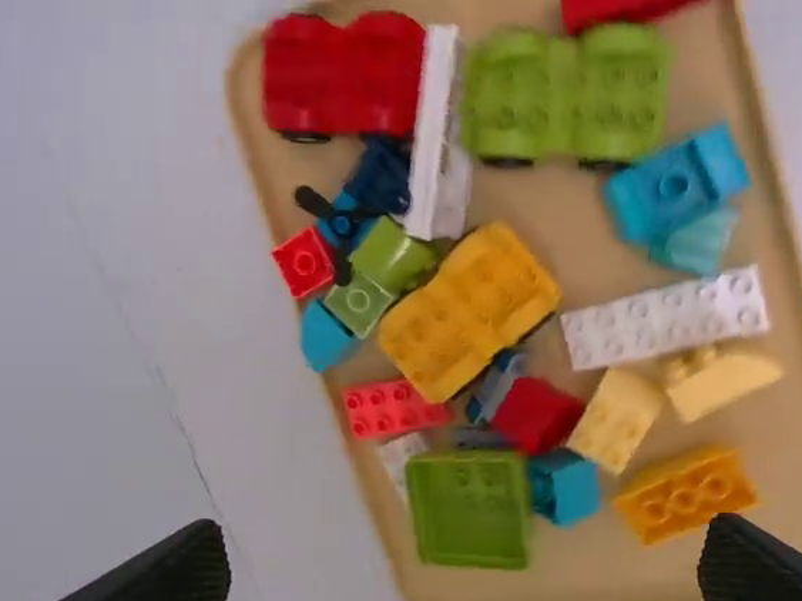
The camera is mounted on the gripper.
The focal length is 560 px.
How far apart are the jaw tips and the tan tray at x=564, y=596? The straight-line distance between the gripper tips and the tan tray at x=564, y=596 is 279 mm.
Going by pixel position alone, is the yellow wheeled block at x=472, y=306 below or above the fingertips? The yellow wheeled block at x=472, y=306 appears above the fingertips in the frame.
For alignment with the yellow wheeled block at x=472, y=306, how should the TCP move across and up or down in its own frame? The sideways and vertical offset from the gripper's axis to the yellow wheeled block at x=472, y=306 is 5 mm to the right and 39 mm down.
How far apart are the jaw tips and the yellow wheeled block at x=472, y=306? The straight-line distance between the gripper tips and the yellow wheeled block at x=472, y=306 is 209 mm.
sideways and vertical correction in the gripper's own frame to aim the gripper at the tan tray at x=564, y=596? To line the gripper up with the tan tray at x=564, y=596 in its own frame, it should move 62 mm to the right and 214 mm down.
